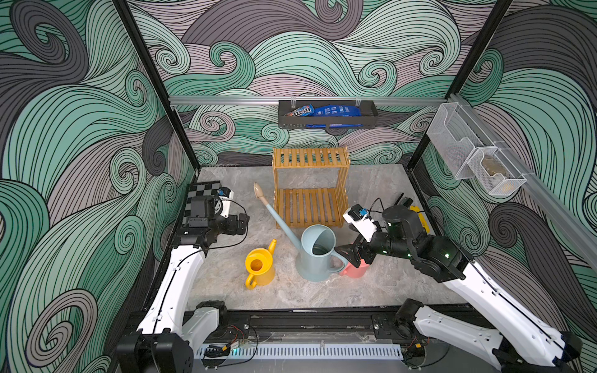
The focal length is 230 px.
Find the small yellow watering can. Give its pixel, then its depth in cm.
(260, 269), 75.9 cm
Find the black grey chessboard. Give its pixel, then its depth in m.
(210, 189), 1.088 m
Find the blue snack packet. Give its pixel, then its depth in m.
(354, 110), 0.940 m
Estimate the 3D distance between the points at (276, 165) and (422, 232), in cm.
53.2
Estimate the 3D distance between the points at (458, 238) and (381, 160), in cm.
51.7
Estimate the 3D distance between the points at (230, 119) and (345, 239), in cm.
76.1
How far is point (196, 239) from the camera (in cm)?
53.2
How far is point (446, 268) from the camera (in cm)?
42.7
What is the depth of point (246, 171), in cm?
121.8
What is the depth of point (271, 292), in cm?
82.1
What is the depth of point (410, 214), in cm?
47.4
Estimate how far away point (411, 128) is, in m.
1.101
